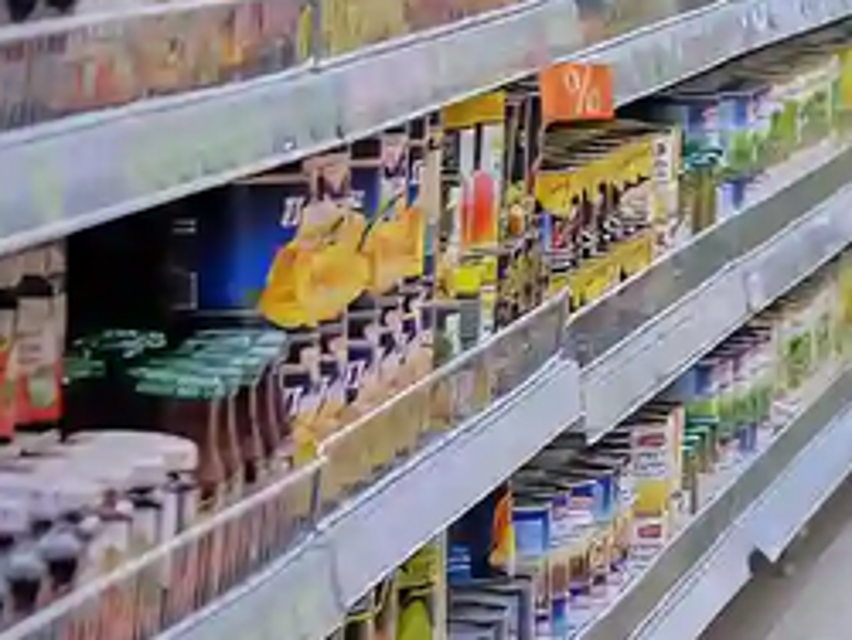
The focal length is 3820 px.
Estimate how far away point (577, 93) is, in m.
4.133
